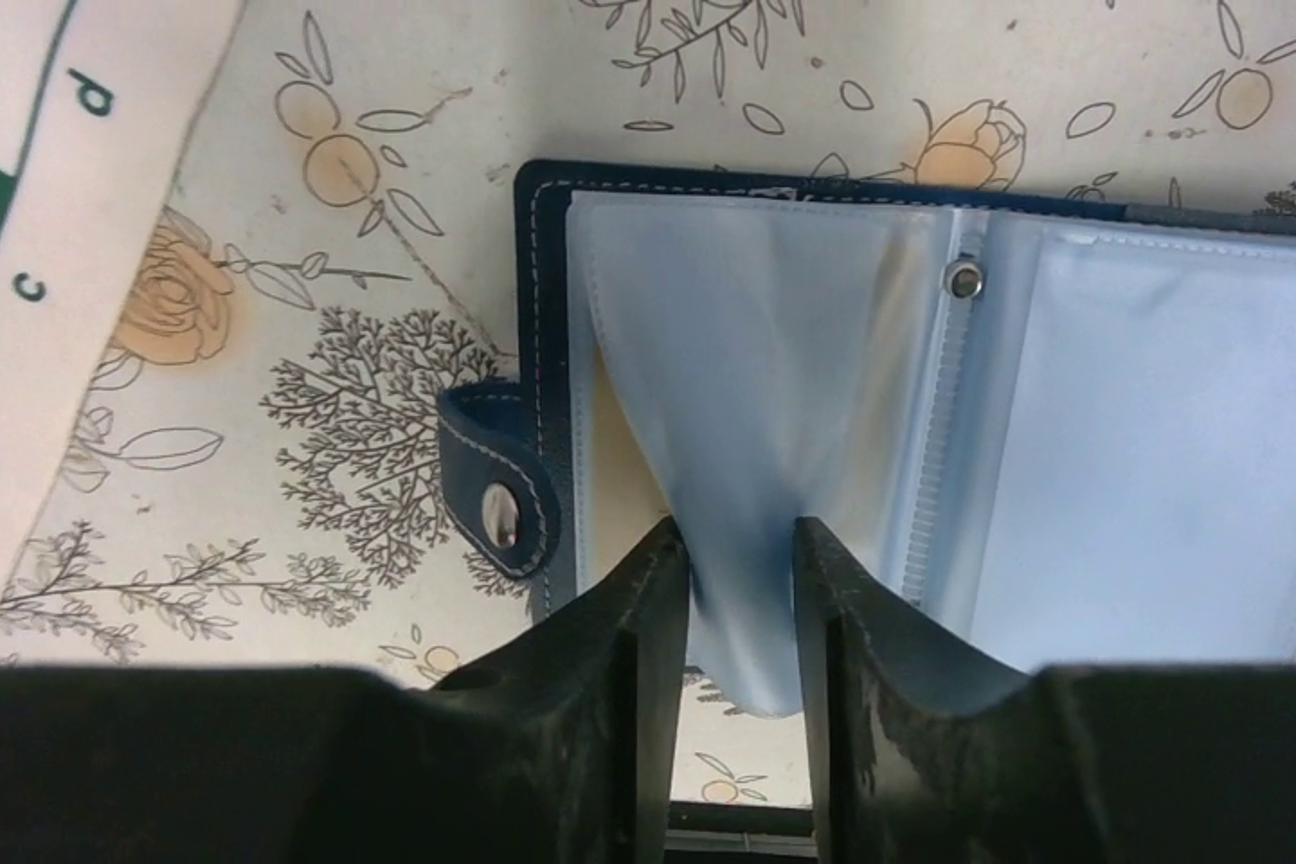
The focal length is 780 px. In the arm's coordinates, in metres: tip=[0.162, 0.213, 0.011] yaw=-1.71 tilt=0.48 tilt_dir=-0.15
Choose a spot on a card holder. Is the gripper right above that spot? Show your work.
Card holder: at (1100, 449)
Where the gripper would land: (741, 536)
Gap right in the image ≈ 0.067 m
Gap up in the image ≈ 0.017 m
Image right, in the arm's axes = (cos(yaw), sin(yaw)) = (cos(-1.71), sin(-1.71)) = (-0.139, -0.990)
Image up, in the arm's axes = (-sin(yaw), cos(yaw)) = (0.990, -0.139)
Move = gap right * image right + gap up * image up = 0.067 * (-0.139, -0.990) + 0.017 * (0.990, -0.139) = (0.008, -0.069) m
Goal = tip + move = (0.162, 0.213) + (0.008, -0.069) = (0.170, 0.144) m
Distance to move = sqrt(0.008^2 + (-0.069)^2) = 0.069 m
Lined up (within 0.02 m)? 0.069 >= 0.02, so no
